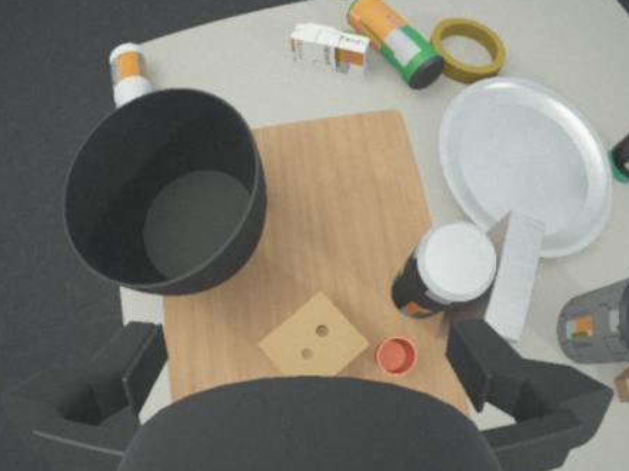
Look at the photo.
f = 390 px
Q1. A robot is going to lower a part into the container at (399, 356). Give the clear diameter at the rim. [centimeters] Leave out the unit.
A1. 3.0

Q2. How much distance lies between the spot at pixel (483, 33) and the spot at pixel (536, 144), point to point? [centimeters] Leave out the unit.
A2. 16.5

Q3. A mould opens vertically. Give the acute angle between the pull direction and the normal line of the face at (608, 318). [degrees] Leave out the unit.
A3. 90

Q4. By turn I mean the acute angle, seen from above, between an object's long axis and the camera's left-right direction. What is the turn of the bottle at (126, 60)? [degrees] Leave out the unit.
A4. 67

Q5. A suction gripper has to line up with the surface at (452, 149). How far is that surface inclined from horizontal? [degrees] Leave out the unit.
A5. 25

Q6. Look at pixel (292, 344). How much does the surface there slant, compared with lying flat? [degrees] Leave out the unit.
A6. 0

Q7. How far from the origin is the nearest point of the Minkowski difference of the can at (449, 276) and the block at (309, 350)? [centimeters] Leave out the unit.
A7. 4.4

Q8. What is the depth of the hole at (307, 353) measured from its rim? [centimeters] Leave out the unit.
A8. 0.6

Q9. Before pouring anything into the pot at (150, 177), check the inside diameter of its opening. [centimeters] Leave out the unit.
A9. 16.3

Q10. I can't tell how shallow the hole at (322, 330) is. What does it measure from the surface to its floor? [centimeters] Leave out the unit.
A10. 1.3

